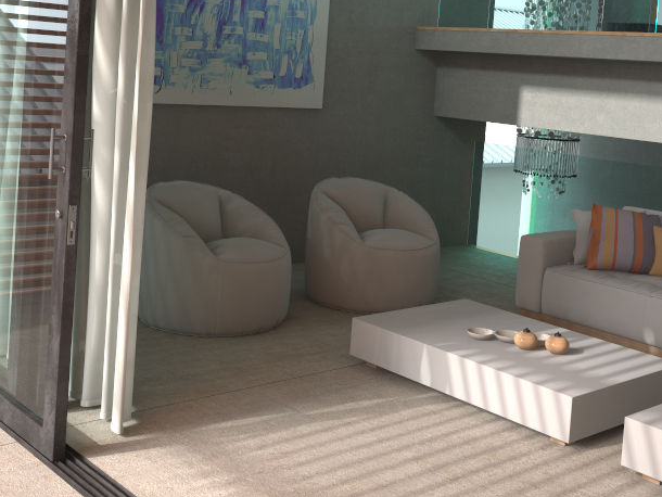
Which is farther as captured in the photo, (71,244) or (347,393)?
(347,393)

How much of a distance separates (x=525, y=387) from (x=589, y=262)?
196cm

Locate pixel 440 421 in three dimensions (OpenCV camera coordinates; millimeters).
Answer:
(503, 781, 4518)

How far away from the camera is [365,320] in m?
5.19

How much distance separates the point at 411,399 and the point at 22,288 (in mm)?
1882

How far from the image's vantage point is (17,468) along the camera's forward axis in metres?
3.89

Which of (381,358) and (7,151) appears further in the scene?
(381,358)

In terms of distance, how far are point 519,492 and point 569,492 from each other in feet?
0.66

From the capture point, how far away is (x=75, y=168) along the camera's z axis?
3687mm

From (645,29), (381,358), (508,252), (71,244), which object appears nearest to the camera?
(71,244)

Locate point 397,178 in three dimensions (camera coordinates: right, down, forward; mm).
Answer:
(576, -601, 8270)

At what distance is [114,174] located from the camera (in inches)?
161

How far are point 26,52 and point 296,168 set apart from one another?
12.2 feet

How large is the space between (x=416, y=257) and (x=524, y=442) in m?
2.16

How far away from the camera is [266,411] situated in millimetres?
4531

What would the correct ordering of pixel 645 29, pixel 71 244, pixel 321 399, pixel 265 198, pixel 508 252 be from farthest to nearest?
1. pixel 508 252
2. pixel 265 198
3. pixel 645 29
4. pixel 321 399
5. pixel 71 244

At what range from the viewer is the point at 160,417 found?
4.40m

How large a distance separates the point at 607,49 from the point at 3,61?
4228 mm

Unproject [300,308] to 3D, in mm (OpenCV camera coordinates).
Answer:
(-195, 380, 6353)

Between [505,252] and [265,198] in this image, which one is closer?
[265,198]

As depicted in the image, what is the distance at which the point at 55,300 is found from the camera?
3806 millimetres

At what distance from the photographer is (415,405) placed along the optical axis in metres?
4.71

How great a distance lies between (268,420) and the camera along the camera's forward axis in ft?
14.5
